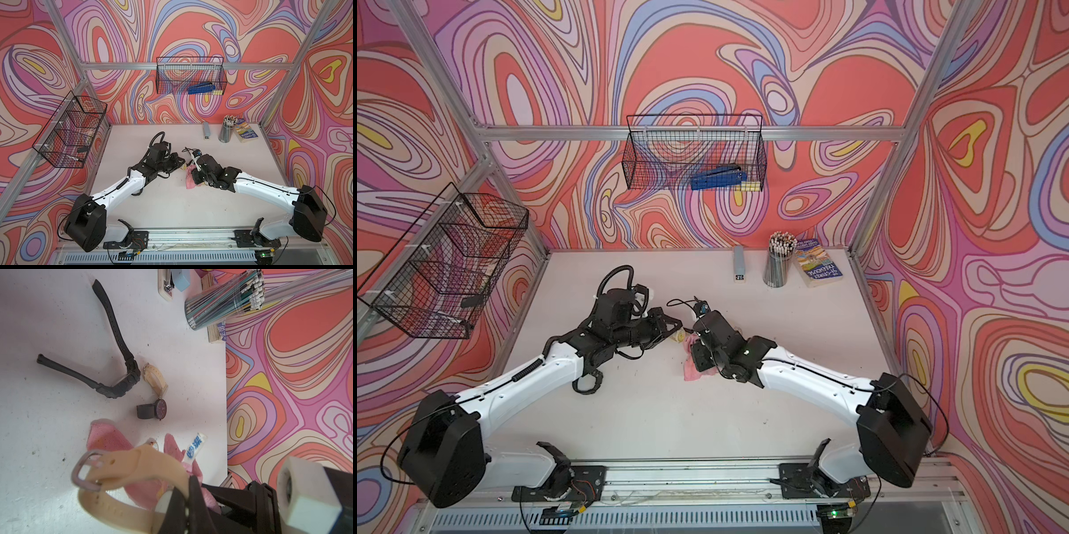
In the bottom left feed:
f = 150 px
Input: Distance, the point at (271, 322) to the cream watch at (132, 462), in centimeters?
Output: roughly 76.0 cm
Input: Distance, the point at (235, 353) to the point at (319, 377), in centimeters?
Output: roughly 33.1 cm
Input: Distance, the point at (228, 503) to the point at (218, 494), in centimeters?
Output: roughly 1.2 cm
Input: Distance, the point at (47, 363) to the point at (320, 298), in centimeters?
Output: roughly 81.5 cm
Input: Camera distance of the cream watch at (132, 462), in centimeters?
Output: Somewhere near 7.8 cm.
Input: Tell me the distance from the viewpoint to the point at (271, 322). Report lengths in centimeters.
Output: Estimated at 60.3 cm.
